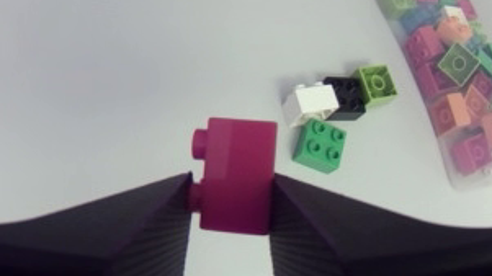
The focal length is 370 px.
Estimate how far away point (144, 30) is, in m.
0.304
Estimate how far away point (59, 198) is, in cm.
23.0
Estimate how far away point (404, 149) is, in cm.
30.3
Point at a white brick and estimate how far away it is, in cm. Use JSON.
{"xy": [308, 103], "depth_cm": 26.7}
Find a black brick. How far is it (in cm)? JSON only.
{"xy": [344, 95], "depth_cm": 29.1}
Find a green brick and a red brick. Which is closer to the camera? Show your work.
Green brick: pixel (321, 146), depth ≈ 26.3 cm
Red brick: pixel (236, 172), depth ≈ 10.2 cm
Depths: 10.2 < 26.3
Closer: red brick
